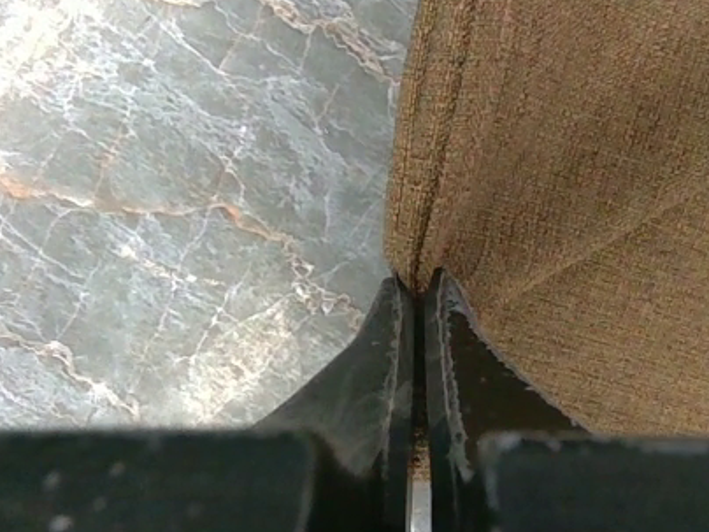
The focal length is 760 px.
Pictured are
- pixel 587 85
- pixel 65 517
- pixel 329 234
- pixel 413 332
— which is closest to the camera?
pixel 65 517

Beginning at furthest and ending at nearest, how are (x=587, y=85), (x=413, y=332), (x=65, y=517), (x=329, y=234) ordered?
(x=329, y=234) → (x=587, y=85) → (x=413, y=332) → (x=65, y=517)

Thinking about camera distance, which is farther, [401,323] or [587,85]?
[587,85]

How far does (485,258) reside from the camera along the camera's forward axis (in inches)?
6.58

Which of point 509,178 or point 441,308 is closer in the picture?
point 441,308

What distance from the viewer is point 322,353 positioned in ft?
0.610

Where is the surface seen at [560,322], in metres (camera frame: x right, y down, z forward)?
(0.049, 0.013, 0.176)

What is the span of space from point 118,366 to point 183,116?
62mm

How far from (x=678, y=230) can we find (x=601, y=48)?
0.047 metres

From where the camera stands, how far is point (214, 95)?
16.7cm

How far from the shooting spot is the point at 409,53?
0.157m

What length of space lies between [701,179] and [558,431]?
110mm

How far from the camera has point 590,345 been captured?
178 mm

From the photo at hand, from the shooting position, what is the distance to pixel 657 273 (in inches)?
6.79

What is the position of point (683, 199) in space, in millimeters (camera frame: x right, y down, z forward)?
(76, -15, 166)

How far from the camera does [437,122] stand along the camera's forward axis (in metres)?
0.155

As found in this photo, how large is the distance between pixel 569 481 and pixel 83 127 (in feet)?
0.517

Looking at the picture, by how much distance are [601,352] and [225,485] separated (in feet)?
0.520

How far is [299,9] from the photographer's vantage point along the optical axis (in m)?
0.161

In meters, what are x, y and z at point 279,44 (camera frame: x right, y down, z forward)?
(-0.016, -0.048, 0.163)

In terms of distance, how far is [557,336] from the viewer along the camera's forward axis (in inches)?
6.97

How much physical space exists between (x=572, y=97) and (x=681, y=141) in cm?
2.8

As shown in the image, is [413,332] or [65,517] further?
[413,332]
